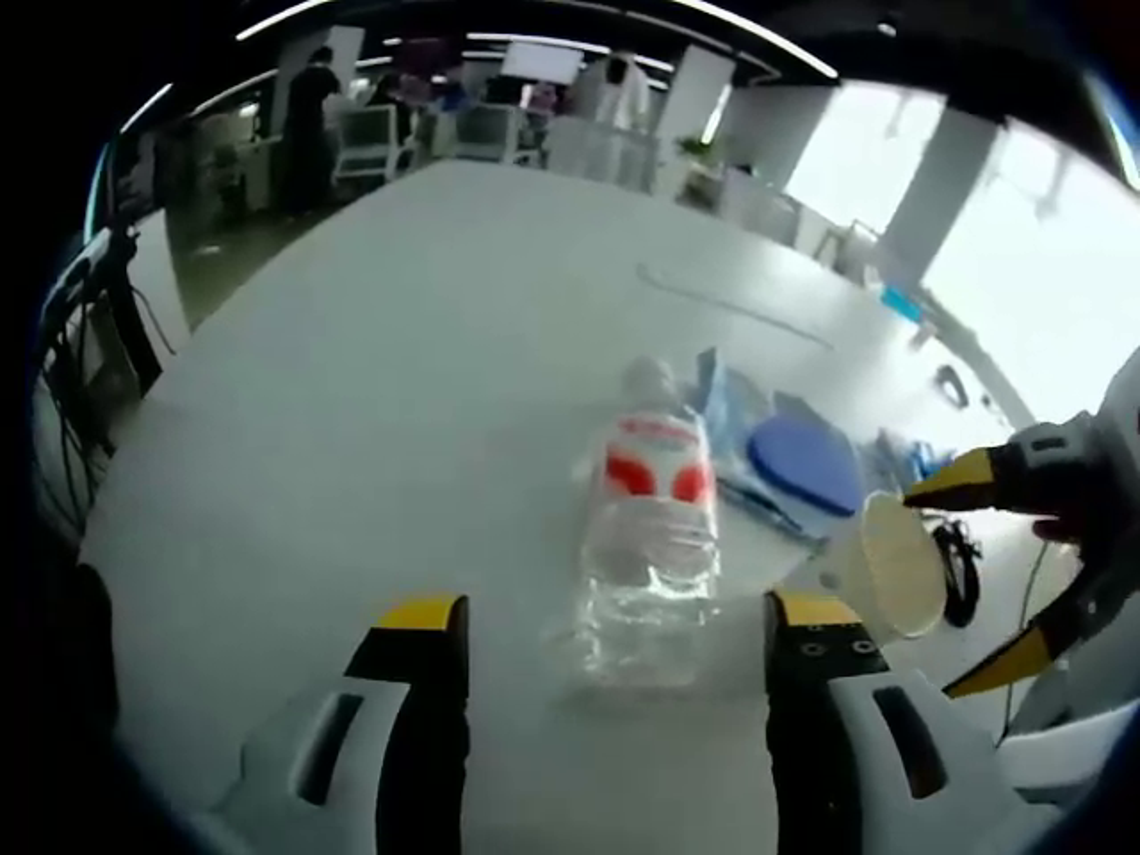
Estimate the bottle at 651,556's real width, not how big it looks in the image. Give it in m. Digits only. 0.049
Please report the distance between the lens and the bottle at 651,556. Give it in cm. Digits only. 12.7
